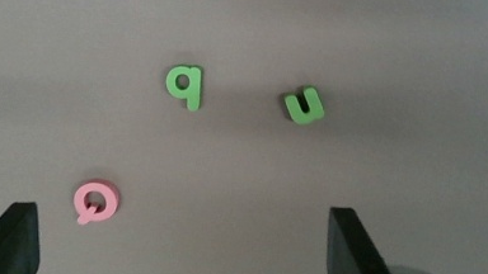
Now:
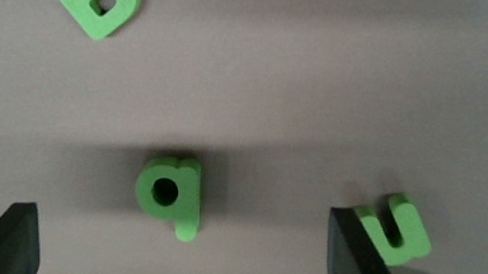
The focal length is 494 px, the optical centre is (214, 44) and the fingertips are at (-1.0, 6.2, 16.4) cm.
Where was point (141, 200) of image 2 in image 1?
[168, 86]
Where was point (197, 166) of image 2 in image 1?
[200, 68]
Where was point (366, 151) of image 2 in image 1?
[291, 61]
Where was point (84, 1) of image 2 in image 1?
out of view
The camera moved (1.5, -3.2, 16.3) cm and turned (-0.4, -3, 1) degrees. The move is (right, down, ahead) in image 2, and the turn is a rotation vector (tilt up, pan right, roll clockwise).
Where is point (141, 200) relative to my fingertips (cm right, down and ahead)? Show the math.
Match in image 1: (168, 86)
Lens distortion: small
Corrected for the turn = (168, 86) rotated by (0.4, 3, -1) degrees = (195, 83)
Disparity in y = 83 − 200 = -117 px
Pixels from centre = 83 − 44 = 39 px
Depth = (focal length × move down − pixels from centre × move ahead) ÷ disparity = (494 × (-3.2) − 39 × 16.3) ÷ (-117) = (-1580.8 − 635.7) ÷ (-117) = -2216.5 ÷ (-117) = 18.9 cm
Right of the camera = (x − centre x) × depth ÷ focal length = (141 − 214) × 18.9 ÷ 494 = -2.8 cm
Down from the camera = (y − centre y) × depth ÷ focal length = (200 − 44) × 18.9 ÷ 494 = 6.0 cm
From the fingertips = (right, down, depth) − fingertips = (-2.8, 6.0, 18.9) − (-1.0, 6.2, 16.4) = (-1.8, -0.2, 2.5) cm
Is that point where the fingertips would close? no
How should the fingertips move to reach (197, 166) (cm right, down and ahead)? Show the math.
Match in image 1: (200, 68)
Lens distortion: small
Corrected for the turn = (200, 68) rotated by (0.4, 3, -1) degrees = (226, 65)
Disparity in y = 65 − 166 = -101 px
Pixels from centre = 65 − 44 = 21 px
Depth = (focal length × move down − pixels from centre × move ahead) ÷ disparity = (494 × (-3.2) − 21 × 16.3) ÷ (-101) = (-1580.8 − 342.3) ÷ (-101) = -1923.1 ÷ (-101) = 19.0 cm
Right of the camera = (x − centre x) × depth ÷ focal length = (197 − 214) × 19.0 ÷ 494 = -0.7 cm
Down from the camera = (y − centre y) × depth ÷ focal length = (166 − 44) × 19.0 ÷ 494 = 4.7 cm
From the fingertips = (right, down, depth) − fingertips = (-0.7, 4.7, 19.0) − (-1.0, 6.2, 16.4) = (0.3, -1.5, 2.6) cm
Is that point where the fingertips would close? no
